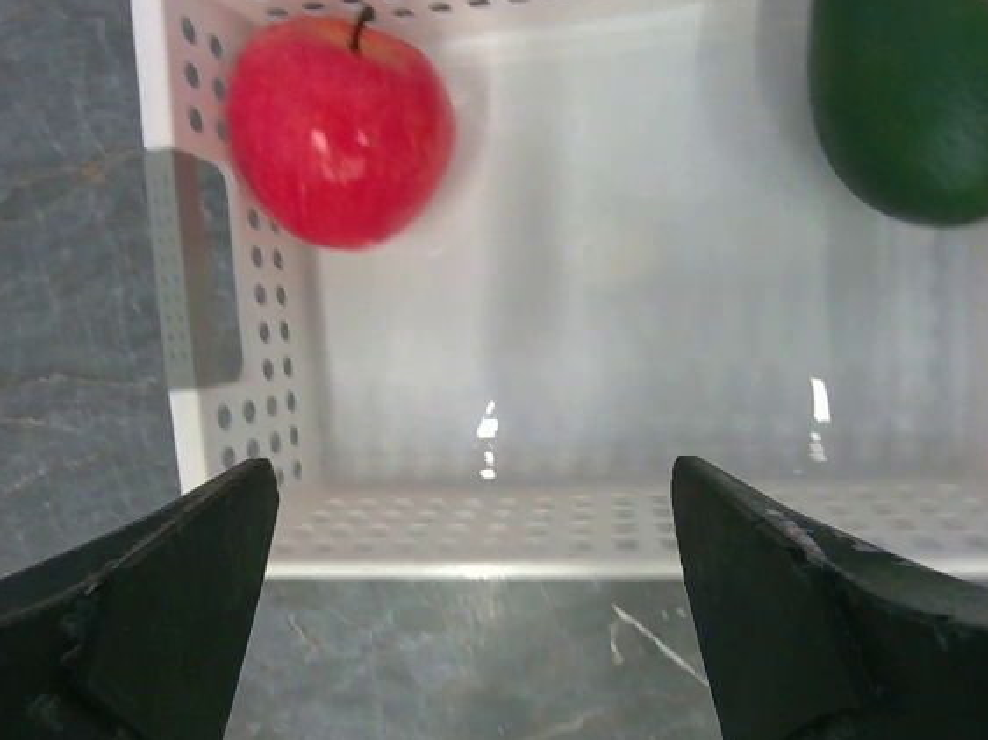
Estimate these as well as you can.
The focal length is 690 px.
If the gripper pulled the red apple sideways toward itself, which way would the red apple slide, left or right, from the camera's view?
right
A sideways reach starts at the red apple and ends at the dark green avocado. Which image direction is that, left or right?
right
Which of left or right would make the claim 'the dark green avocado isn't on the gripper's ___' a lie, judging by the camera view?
right
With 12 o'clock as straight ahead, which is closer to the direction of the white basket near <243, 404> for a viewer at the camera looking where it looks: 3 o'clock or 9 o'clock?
9 o'clock
